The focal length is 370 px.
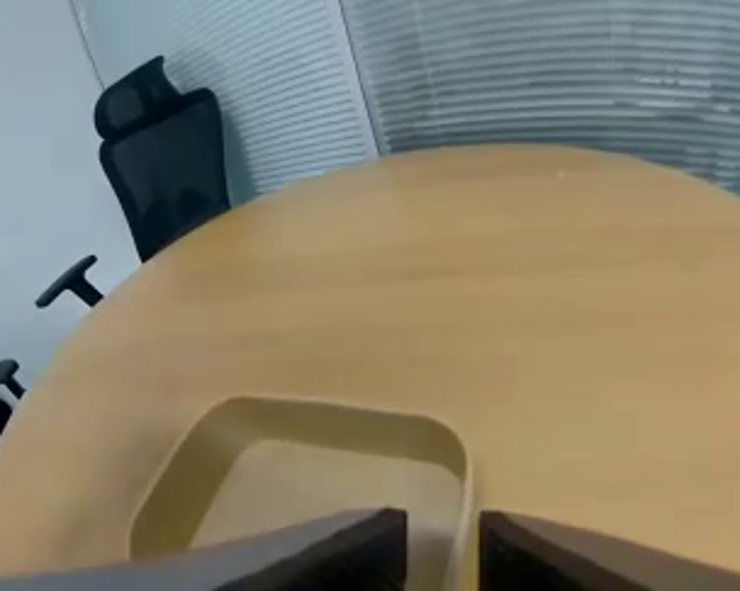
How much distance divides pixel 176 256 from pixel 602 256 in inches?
26.10

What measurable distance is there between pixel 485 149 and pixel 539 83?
0.185 m

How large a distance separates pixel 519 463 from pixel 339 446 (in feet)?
0.341

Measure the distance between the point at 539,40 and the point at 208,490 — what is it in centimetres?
83.5

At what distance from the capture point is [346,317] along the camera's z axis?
339mm

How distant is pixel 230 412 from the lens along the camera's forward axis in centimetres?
22.4

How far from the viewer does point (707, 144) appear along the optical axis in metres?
0.519

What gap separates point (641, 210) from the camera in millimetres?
346

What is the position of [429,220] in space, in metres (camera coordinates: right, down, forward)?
(0.073, -0.096, 0.459)

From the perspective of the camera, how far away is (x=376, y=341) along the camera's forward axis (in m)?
0.298

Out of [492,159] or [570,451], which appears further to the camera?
[492,159]

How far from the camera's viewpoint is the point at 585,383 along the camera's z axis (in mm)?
201

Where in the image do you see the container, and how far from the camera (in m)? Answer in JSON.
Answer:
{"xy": [300, 453], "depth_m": 0.213}

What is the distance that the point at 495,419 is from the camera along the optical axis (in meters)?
0.203

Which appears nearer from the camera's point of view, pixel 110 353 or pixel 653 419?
pixel 653 419

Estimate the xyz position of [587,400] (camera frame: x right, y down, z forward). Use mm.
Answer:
(130, 63, 191)

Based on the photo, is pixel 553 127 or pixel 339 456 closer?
pixel 339 456

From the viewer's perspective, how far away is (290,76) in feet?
2.948
